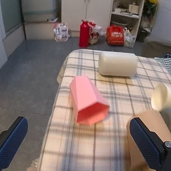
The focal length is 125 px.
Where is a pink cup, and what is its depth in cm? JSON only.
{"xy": [88, 101], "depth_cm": 21.1}
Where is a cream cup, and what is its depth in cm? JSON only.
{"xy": [168, 98], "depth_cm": 22.4}
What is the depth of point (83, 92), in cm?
23.3
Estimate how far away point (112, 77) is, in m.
0.357
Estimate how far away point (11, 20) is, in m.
1.310
